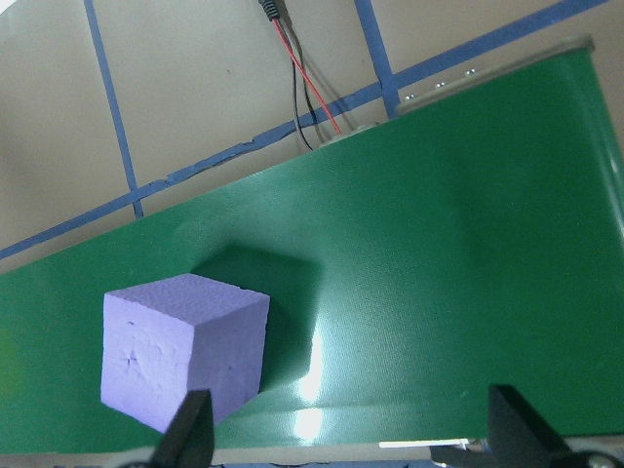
Find the distance between point (443, 114) and the camera. (in inches) Format: JSON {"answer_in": 8.0}
Distance from camera: which is greater, the purple block @ (186, 345) or point (206, 58)? Format: JSON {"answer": "point (206, 58)"}
Find which of point (49, 137) and point (459, 205) lies farther from the camera. Format: JSON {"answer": "point (49, 137)"}
How far off is the purple block @ (186, 345) from point (341, 312)? (in inches) Format: JSON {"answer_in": 3.0}
Please identify which of point (488, 60) and point (417, 133) is nearest the camera. Format: JSON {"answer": "point (417, 133)"}
How far would I have to move to get from point (488, 60) to point (417, 133) in a straight line? (in inches) Format: JSON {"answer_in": 3.4}
Is point (341, 312) out past 19 in from the camera? Format: JSON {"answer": false}
Could you work out the distance between point (443, 114) and point (459, 205)? (in inches) Format: JSON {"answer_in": 1.6}
